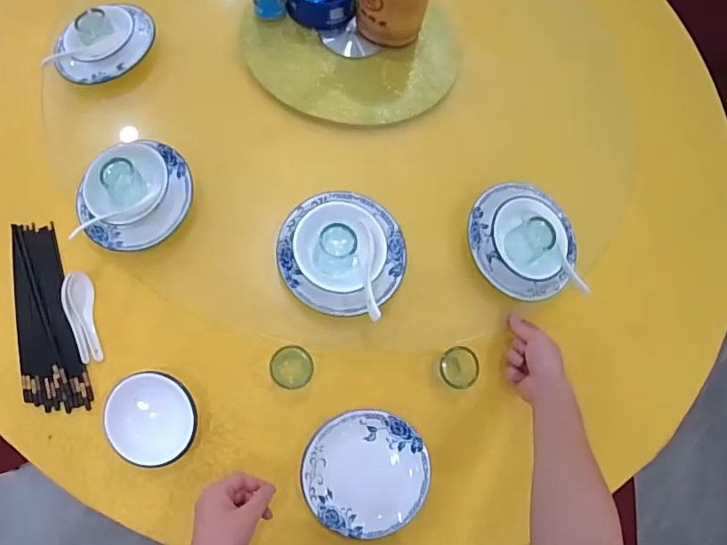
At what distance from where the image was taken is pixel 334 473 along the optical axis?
651 millimetres

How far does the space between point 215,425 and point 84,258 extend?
296mm

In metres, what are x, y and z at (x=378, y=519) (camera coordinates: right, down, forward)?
(0.027, 0.308, 0.643)

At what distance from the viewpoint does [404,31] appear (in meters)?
0.771

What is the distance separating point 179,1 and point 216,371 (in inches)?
23.87

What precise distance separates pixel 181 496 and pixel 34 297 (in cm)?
34.9

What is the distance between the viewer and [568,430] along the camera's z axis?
1.763ft

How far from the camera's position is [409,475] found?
2.161 ft

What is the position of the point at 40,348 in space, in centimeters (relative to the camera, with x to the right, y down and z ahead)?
(-43.7, 9.2, 64.8)

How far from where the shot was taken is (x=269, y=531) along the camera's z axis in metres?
0.632

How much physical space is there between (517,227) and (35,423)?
71.0 centimetres

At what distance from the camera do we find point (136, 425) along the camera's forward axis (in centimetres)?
59.8

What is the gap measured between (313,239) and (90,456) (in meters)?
0.411

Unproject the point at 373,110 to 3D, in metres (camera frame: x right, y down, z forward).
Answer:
(0.021, -0.232, 0.759)

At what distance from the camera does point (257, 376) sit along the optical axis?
68.2cm

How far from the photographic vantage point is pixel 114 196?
0.642 m

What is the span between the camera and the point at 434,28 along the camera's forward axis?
0.800m
